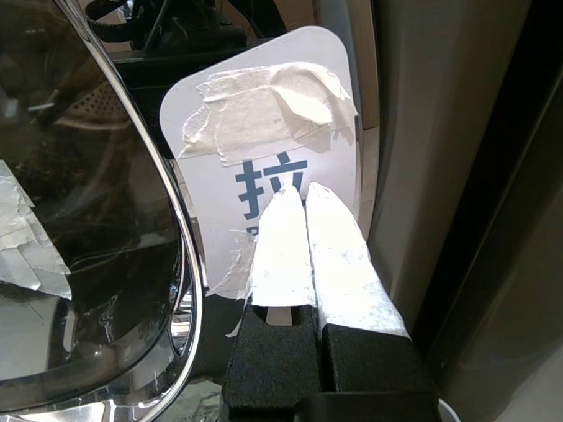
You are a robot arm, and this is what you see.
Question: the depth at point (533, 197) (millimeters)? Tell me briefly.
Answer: The range from the camera to point (533, 197) is 213 millimeters.

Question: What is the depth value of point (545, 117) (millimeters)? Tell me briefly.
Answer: The distance between the lens and point (545, 117) is 188 millimeters.

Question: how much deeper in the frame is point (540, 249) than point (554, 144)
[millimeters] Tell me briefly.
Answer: The difference in camera distance, point (540, 249) minus point (554, 144), is 40 millimeters.

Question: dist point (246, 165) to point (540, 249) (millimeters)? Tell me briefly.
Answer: Taking depth into account, point (246, 165) and point (540, 249) are 182 millimeters apart.

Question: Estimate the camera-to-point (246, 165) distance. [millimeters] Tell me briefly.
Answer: From the lens, point (246, 165) is about 155 millimeters away.

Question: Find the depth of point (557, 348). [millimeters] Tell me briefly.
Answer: The depth of point (557, 348) is 281 millimeters.

